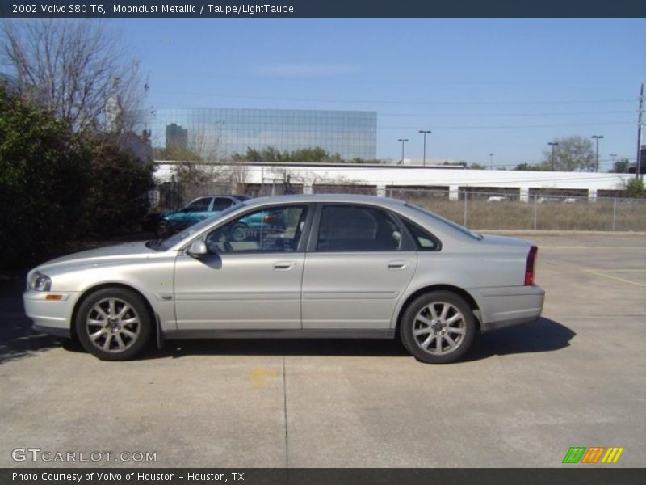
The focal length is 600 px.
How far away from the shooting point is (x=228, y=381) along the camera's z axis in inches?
210

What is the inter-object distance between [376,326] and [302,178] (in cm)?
3278

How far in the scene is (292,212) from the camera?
6.10 meters

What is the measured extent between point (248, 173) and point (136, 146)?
18662 millimetres

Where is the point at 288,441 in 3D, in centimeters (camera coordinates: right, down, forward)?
(-24, 137, 414)

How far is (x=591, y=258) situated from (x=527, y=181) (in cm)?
4863

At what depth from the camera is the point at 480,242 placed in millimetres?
6109

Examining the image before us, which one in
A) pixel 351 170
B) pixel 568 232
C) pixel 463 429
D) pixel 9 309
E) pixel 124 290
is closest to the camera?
pixel 463 429

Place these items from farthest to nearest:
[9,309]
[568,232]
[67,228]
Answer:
[568,232]
[67,228]
[9,309]

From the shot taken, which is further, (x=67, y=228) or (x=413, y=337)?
(x=67, y=228)

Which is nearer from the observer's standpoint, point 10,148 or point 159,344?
point 159,344

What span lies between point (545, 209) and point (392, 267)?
2458 centimetres

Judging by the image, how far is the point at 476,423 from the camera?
14.8ft

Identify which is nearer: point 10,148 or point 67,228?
point 10,148

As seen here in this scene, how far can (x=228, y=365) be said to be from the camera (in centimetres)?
578

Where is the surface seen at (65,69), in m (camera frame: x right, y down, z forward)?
(-6.95, -4.66, 16.20)

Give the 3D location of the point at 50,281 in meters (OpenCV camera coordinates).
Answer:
(-2.62, 0.38, 5.77)

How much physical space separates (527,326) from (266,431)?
4.48 meters

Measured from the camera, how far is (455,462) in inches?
153

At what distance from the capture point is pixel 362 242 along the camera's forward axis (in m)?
5.99

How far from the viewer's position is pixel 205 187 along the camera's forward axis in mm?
29391

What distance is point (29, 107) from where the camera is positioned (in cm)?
1047

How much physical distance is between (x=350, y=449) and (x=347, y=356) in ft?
7.13
